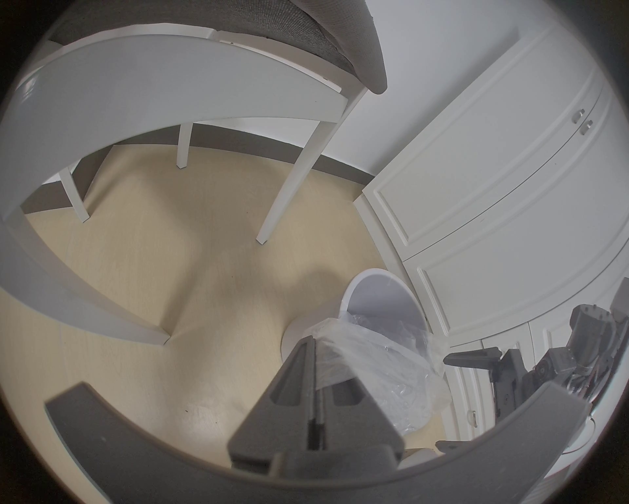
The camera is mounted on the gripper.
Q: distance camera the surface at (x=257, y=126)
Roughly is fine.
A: The surface at (x=257, y=126) sits about 53 centimetres away.
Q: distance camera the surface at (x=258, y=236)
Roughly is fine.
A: The surface at (x=258, y=236) sits about 44 centimetres away.
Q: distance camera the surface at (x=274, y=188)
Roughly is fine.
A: The surface at (x=274, y=188) sits about 60 centimetres away.
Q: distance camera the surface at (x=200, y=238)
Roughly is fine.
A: The surface at (x=200, y=238) sits about 37 centimetres away.
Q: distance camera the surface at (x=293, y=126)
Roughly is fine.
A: The surface at (x=293, y=126) sits about 58 centimetres away.
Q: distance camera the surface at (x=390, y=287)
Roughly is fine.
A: The surface at (x=390, y=287) sits about 30 centimetres away.
